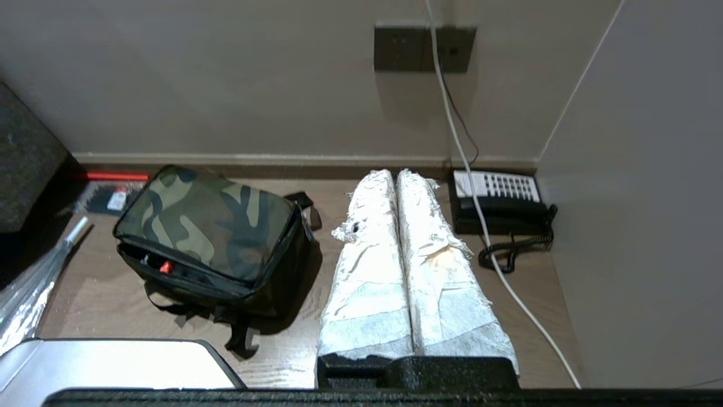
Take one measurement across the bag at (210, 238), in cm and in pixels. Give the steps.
Real span: about 36.3 cm
Edge pixels: (138, 195), (297, 290)
Span in pixels = sqrt((297 - 138)^2 + (290 - 195)^2) = 185 px
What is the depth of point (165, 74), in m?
0.72
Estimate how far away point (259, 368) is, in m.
0.69
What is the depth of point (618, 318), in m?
0.59
